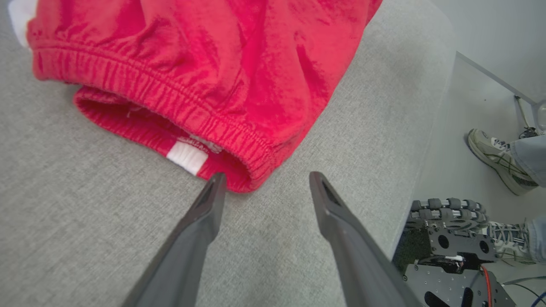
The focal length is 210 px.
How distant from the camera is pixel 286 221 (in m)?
0.14

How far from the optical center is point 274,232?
0.456 feet

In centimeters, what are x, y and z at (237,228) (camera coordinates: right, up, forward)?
(-2.2, -4.1, 13.1)

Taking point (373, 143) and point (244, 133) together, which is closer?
point (244, 133)

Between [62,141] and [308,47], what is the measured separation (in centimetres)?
16.3

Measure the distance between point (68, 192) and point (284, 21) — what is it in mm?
156

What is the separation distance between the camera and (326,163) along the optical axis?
6.78 inches

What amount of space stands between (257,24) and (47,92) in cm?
14.1

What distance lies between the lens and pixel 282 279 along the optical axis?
130mm

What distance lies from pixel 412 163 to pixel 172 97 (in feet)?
0.70

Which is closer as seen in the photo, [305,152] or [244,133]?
[244,133]

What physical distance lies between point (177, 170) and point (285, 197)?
0.07m

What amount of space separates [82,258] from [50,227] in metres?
0.02

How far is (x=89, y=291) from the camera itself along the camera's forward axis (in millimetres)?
96

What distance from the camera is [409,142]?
210 mm

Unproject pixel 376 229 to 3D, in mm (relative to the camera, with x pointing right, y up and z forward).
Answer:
(80, -51, 159)

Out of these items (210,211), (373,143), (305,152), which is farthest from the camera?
(373,143)

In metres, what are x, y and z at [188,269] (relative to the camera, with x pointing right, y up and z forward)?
(-0.026, -0.033, 0.064)

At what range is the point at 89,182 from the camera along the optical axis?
11.3 centimetres

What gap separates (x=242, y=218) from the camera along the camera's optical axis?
13.5 cm

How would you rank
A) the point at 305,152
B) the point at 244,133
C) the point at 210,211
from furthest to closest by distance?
the point at 305,152 → the point at 244,133 → the point at 210,211

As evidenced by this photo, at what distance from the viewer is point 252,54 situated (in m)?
0.13

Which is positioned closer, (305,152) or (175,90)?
(175,90)
